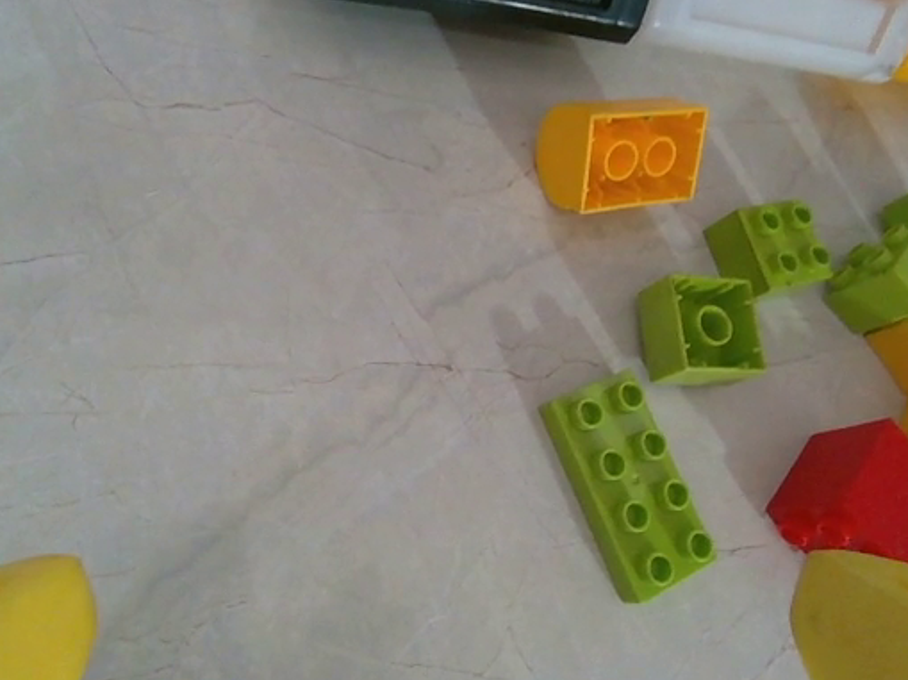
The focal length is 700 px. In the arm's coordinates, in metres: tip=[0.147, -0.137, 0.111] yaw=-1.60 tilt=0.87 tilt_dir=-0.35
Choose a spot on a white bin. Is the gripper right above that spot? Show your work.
White bin: pixel (785, 13)
Where the gripper would land: (307, 590)
Gap right in the image ≈ 0.155 m
Gap up in the image ≈ 0.197 m
Image right, in the arm's axes = (cos(yaw), sin(yaw)) = (cos(-1.60), sin(-1.60)) = (-0.029, -1.000)
Image up, in the arm's axes = (-sin(yaw), cos(yaw)) = (1.000, -0.029)
Move = gap right · image right + gap up · image up = 0.155 · (-0.029, -1.000) + 0.197 · (1.000, -0.029) = (0.193, -0.161) m
New position = tip + move = (0.147, -0.137) + (0.193, -0.161) = (0.340, -0.298) m
Length of the move = √(0.193² + (-0.161)²) = 0.251 m
Lined up (within 0.02 m)? 0.251 ≥ 0.02, so no
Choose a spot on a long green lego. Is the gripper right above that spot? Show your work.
Long green lego: pixel (634, 488)
Where the gripper would land: (307, 590)
Gap right in the image ≈ 0.093 m
Gap up in the image ≈ 0.028 m
Image right, in the arm's axes = (cos(yaw), sin(yaw)) = (cos(-1.60), sin(-1.60)) = (-0.029, -1.000)
Image up, in the arm's axes = (-sin(yaw), cos(yaw)) = (1.000, -0.029)
Move = gap right · image right + gap up · image up = 0.093 · (-0.029, -1.000) + 0.028 · (1.000, -0.029) = (0.025, -0.094) m
New position = tip + move = (0.147, -0.137) + (0.025, -0.094) = (0.172, -0.231) m
Length of the move = √(0.025² + (-0.094)²) = 0.097 m
Lined up (within 0.02 m)? 0.097 ≥ 0.02, so no
